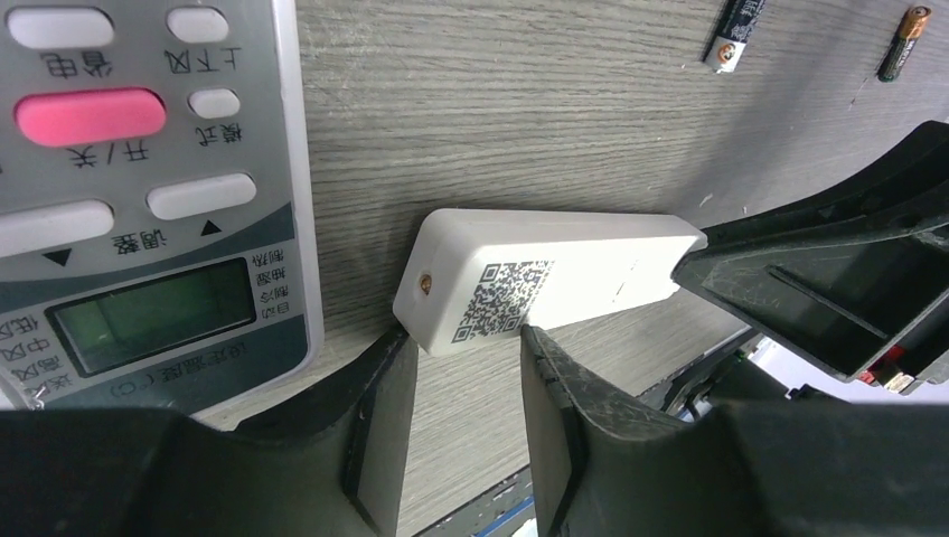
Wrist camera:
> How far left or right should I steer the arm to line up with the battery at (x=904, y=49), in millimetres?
246 mm to the right
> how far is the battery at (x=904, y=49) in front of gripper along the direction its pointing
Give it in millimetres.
185 mm
